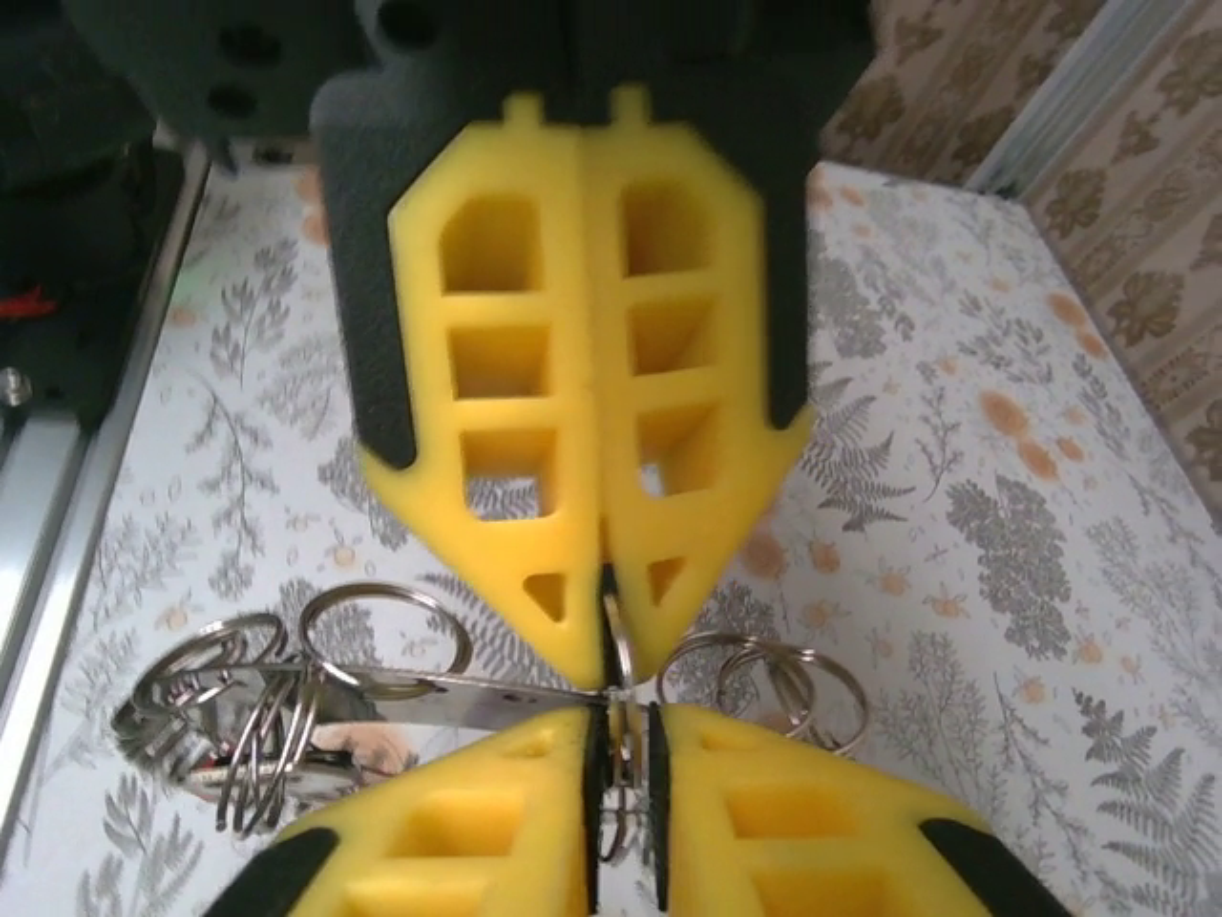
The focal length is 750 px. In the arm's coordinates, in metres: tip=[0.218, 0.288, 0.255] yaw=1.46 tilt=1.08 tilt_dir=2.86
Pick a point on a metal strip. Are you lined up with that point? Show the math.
Metal strip: pixel (52, 606)
Spot straight below the gripper: (432, 903)
Error right in the image ≈ -0.166 m
Error up in the image ≈ 0.103 m
Image right, in the arm's axes = (cos(yaw), sin(yaw)) = (cos(1.46), sin(1.46)) = (0.111, 0.994)
Image up, in the arm's axes = (-sin(yaw), cos(yaw)) = (-0.994, 0.111)
Move = error right × image right + error up × image up = -0.166 × (0.111, 0.994) + 0.103 × (-0.994, 0.111) = (-0.121, -0.154) m
Target = tip + move = (0.218, 0.288) + (-0.121, -0.154) = (0.097, 0.134) m
Distance to move = √((-0.121)² + (-0.154)²) = 0.196 m
Lined up (within 0.02 m)? 0.196 ≥ 0.02, so no
